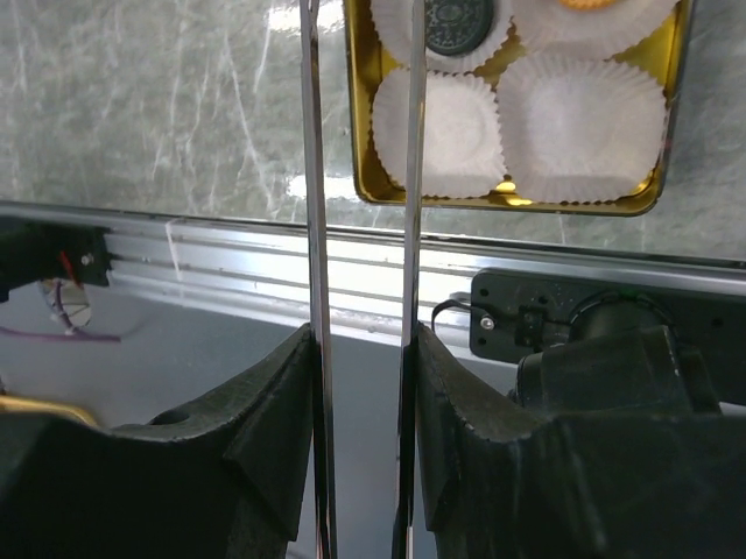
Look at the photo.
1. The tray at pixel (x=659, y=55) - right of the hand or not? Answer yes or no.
yes
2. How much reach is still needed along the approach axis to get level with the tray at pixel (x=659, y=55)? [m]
0.163 meters forward.
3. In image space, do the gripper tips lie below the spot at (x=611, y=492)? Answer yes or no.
No.
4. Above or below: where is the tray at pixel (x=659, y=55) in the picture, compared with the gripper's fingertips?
Above.
